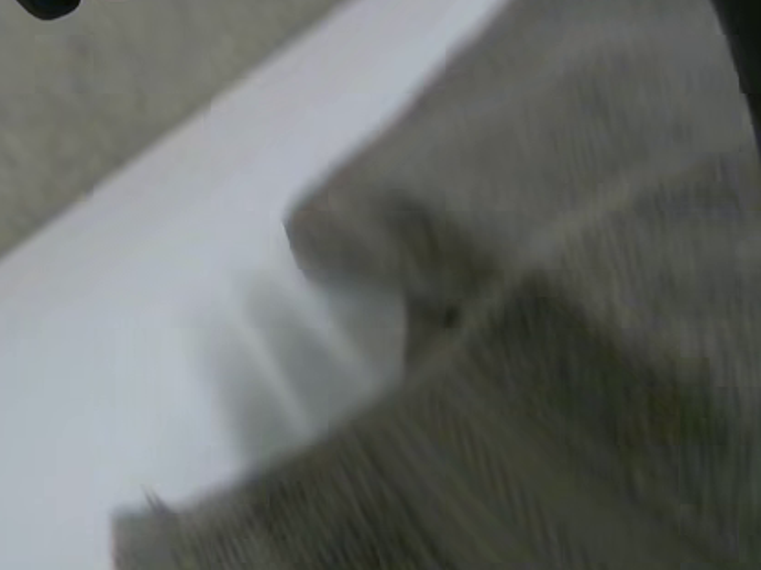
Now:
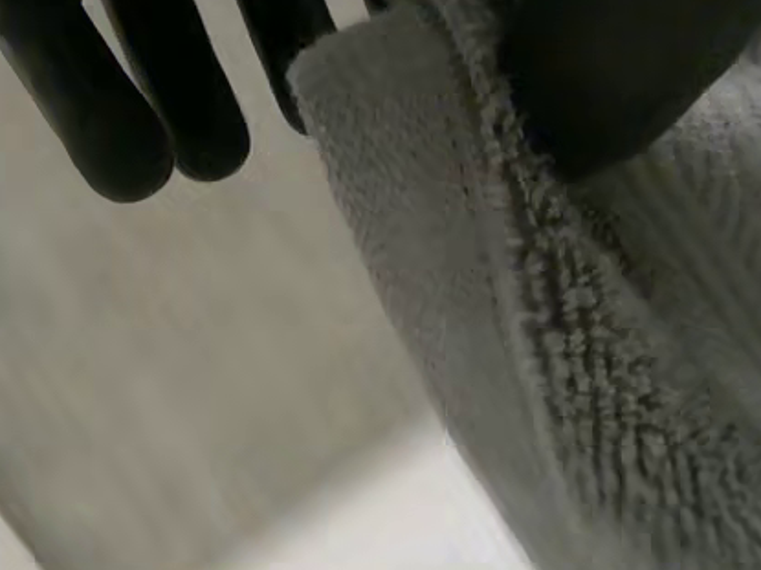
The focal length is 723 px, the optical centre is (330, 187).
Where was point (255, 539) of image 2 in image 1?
out of view
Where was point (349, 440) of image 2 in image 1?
[32, 181]
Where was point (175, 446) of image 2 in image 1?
out of view
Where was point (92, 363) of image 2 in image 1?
out of view
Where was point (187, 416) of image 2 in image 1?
out of view
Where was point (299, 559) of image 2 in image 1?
out of view
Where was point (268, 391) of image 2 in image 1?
out of view
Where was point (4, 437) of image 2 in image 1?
out of view
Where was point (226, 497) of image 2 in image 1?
out of view
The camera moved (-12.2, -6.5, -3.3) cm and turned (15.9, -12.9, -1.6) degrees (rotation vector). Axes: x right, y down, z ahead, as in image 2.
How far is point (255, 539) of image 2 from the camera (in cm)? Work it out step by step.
In image 1: out of view, so can't triangulate
Depth by eye ≈ 60.8 cm
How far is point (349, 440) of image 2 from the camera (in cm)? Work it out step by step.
In image 1: (32, 181)
Lens distortion: small
Without the rotation = (32, 181) rotated by (-15.9, 12.9, 1.6) degrees = (201, 375)
Disparity in x = 201 − 349 = -148 px
Pixels from centre = 201 − 330 = -129 px
Depth = (focal length × move right − pixels from centre × move ahead) / disparity = (723 × (-12.2) − (-129) × (-3.3)) / (-148) = (-8820.6 − 425.7) / (-148) = -9246.3 / (-148) = 62.5 cm
